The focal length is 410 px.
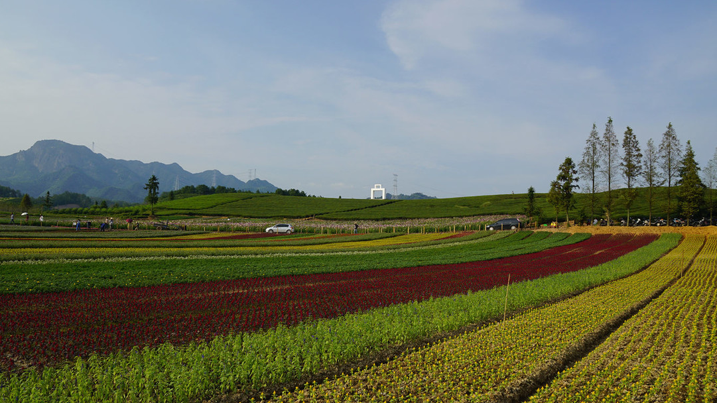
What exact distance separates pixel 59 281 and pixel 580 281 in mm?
23481

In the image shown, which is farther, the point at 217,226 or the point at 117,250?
the point at 217,226

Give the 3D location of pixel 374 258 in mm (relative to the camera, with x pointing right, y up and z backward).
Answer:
(1214, -4381, -31483)

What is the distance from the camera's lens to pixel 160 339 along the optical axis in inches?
423

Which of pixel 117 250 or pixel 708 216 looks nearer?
pixel 117 250

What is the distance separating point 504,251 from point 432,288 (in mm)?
20878

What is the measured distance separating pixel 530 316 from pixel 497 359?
16.3ft

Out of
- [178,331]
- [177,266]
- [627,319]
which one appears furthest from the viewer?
[177,266]

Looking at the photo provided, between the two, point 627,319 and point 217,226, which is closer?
point 627,319

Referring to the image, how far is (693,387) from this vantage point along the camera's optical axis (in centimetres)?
810

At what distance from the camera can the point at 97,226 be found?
6251 centimetres

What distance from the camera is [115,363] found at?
27.4 feet

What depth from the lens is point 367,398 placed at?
24.2ft

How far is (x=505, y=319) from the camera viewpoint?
13295 millimetres

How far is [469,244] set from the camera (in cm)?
4627

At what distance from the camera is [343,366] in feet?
29.9

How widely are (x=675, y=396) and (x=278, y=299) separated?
1221cm

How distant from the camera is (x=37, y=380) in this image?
7.46 m

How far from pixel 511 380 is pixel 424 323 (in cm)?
384

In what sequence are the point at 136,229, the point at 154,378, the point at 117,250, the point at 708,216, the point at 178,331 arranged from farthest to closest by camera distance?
the point at 708,216 > the point at 136,229 > the point at 117,250 > the point at 178,331 > the point at 154,378

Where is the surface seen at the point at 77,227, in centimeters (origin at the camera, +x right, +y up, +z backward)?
(-3495, -322, -5043)

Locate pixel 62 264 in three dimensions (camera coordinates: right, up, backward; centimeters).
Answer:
(-1612, -346, -2196)

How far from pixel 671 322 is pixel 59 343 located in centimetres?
1775
